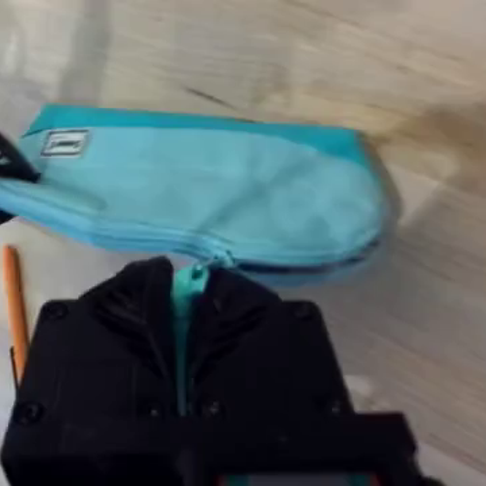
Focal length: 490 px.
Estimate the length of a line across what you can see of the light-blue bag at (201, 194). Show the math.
Physical span: about 18.2 cm
Edges: (40, 181), (387, 211)
Apparent span = sqrt((387 - 40)^2 + (211 - 181)^2) = 348 px
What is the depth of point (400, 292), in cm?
27.6
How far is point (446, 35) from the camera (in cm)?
25.2
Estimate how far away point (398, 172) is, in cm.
26.9
